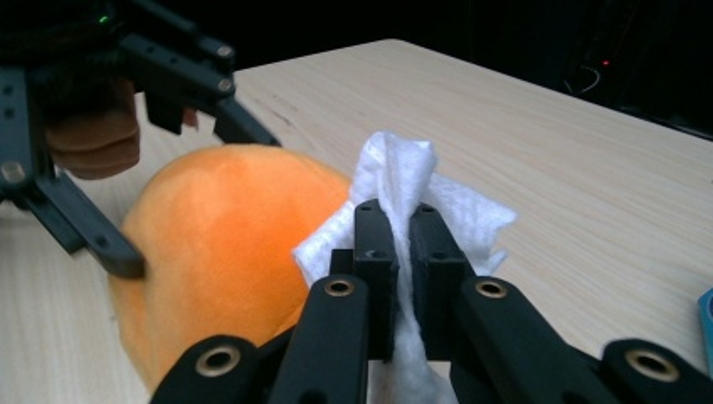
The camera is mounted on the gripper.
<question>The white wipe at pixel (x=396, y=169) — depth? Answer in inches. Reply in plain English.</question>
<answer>The white wipe at pixel (x=396, y=169) sits about 3.9in away.</answer>
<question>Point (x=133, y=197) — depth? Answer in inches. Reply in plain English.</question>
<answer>Point (x=133, y=197) sits about 12.0in away.</answer>
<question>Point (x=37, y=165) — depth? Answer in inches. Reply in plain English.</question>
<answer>Point (x=37, y=165) sits about 4.6in away.</answer>
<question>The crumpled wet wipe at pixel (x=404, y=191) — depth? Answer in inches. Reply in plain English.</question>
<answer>The crumpled wet wipe at pixel (x=404, y=191) sits about 3.8in away.</answer>
